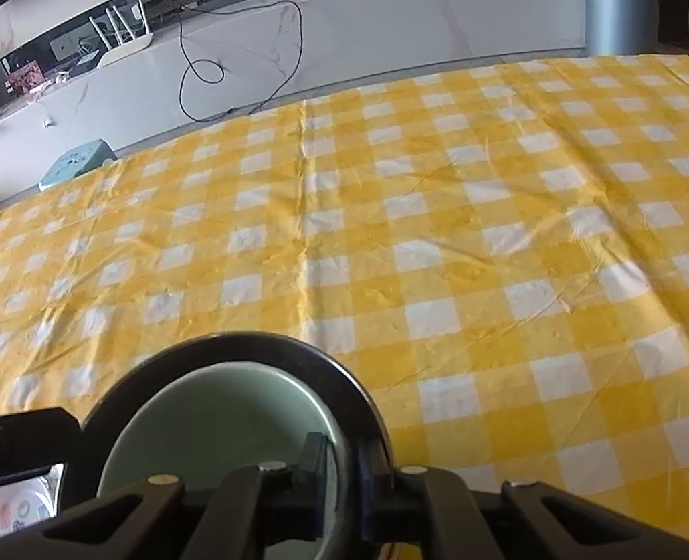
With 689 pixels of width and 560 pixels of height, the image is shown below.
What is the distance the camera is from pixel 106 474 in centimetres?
15.2

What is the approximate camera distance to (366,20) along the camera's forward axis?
4.623 ft

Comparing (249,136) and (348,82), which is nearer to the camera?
(249,136)

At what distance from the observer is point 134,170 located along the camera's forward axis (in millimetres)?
543

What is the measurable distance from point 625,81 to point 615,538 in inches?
22.38

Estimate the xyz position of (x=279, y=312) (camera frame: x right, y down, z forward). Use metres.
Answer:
(-0.044, 0.021, 0.337)

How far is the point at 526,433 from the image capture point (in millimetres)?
240

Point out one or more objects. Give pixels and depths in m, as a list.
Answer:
- black bowl (244,346): 0.174 m
- green bowl (217,410): 0.168 m

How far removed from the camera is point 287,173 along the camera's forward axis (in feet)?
1.492

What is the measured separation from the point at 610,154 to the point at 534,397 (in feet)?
0.840

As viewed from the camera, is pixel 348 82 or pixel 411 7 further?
pixel 348 82

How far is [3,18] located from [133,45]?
0.637 m

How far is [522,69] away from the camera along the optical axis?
1.718 feet

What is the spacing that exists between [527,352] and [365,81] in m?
1.416

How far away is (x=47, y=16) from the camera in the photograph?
1437mm

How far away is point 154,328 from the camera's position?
1.156ft

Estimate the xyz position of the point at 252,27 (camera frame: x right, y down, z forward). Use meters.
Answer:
(-0.279, -0.782, 1.392)

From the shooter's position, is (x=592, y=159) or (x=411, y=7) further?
(x=411, y=7)
